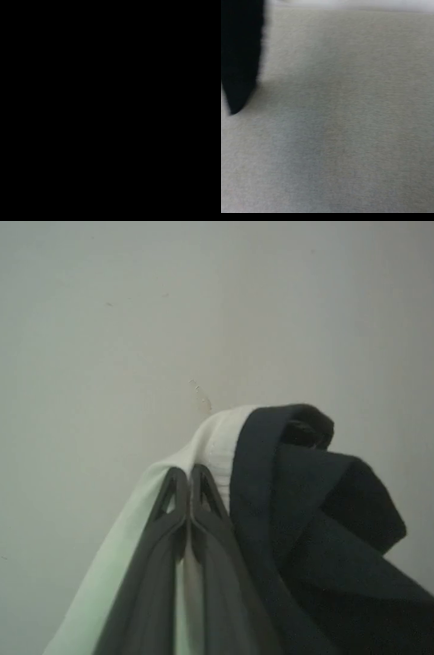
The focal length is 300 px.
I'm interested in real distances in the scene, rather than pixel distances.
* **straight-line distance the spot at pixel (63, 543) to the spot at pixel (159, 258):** 16.9in
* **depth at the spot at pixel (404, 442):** 20.8in
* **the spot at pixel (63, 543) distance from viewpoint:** 16.1in
